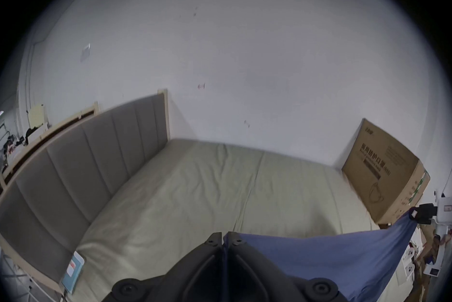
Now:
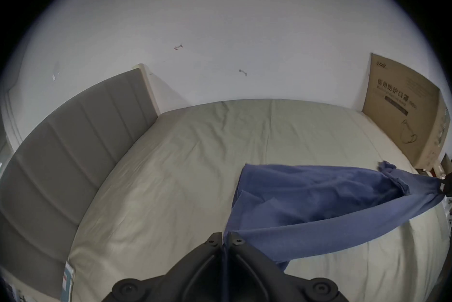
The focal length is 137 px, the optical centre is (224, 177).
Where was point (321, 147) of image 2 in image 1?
[287, 204]
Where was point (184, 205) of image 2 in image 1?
[188, 229]
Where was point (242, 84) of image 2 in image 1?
[244, 133]
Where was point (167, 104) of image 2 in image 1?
[178, 131]
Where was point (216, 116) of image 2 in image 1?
[217, 159]
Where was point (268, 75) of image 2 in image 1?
[267, 130]
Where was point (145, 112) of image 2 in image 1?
[159, 136]
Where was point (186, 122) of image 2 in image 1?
[193, 158]
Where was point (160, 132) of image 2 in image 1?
[170, 160]
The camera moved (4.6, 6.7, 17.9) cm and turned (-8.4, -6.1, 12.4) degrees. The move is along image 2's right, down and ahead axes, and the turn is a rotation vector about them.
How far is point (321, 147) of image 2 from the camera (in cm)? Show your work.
In image 1: (287, 204)
Lens distortion: too large to triangulate
Depth by eye ≈ 35.6 cm
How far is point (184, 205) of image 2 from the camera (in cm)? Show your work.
In image 1: (188, 229)
Lens distortion: small
With the camera's turn undone = (188, 229) rotated by (8.4, 6.1, -12.4) degrees = (213, 211)
Parallax in x = 213 - 184 = 29 px
Pixels from centre = 213 - 224 = -11 px
Depth = (focal length × move right - pixels from centre × move ahead) / parallax = (137 × 4.6 - (-11) × 17.9) / 29 = (630.2 - (-196.9)) / 29 = 827.1 / 29 = 28.5 cm
